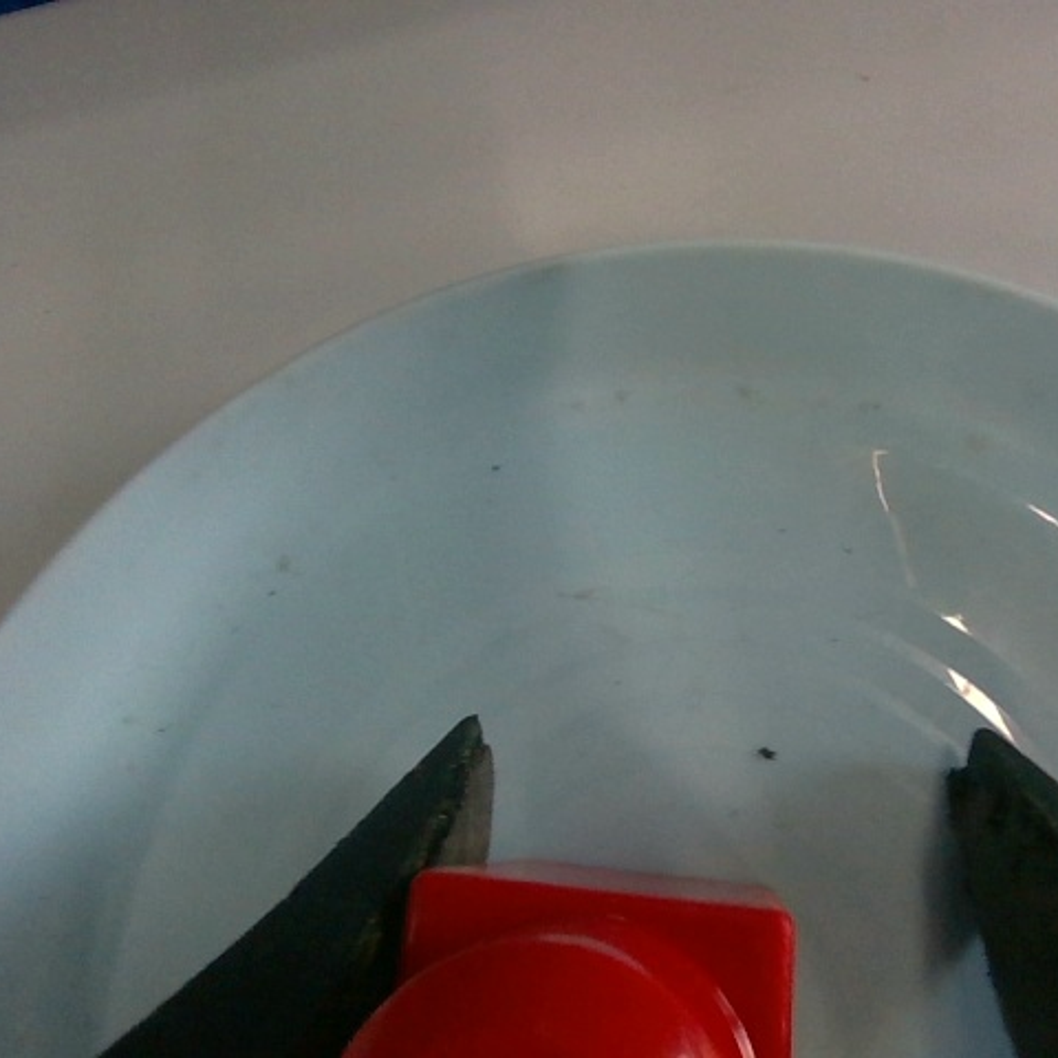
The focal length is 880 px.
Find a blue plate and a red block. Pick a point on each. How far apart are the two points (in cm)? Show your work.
Blue plate: at (644, 441), depth: about 11.8 cm
Red block: at (580, 970), depth: about 5.8 cm
Offset in the image plane: about 4.2 cm
Depth offset = 11.8 - 5.8 = 6.0 cm
Straight-line distance = sqrt(offset in the image plane^2 + depth offset^2) = sqrt(4.2^2 + 6.0^2) = 7.3 cm
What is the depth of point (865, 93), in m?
0.139
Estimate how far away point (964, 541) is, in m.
0.109
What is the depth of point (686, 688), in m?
0.108
